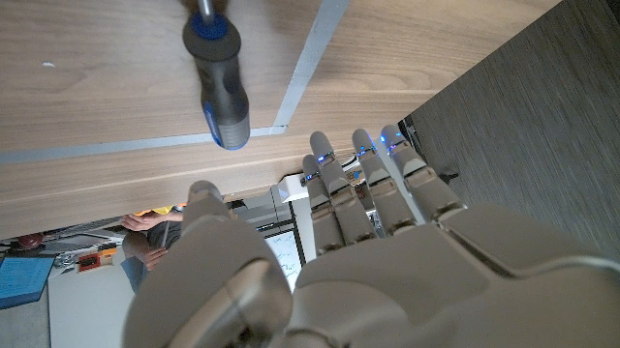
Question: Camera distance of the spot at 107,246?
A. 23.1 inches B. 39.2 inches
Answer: B.

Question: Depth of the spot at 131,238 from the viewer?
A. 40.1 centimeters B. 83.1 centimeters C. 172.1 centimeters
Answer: B.

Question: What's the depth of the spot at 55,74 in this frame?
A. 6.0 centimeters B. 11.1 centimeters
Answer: B.

